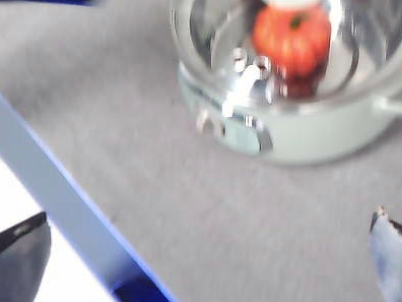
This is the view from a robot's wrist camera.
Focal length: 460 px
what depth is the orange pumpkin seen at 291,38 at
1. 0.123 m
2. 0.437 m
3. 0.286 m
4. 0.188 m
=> 2
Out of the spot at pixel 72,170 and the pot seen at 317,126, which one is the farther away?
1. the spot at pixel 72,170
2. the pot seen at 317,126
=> 1
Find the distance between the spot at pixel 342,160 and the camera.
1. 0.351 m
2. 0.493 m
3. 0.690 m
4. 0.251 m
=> 2
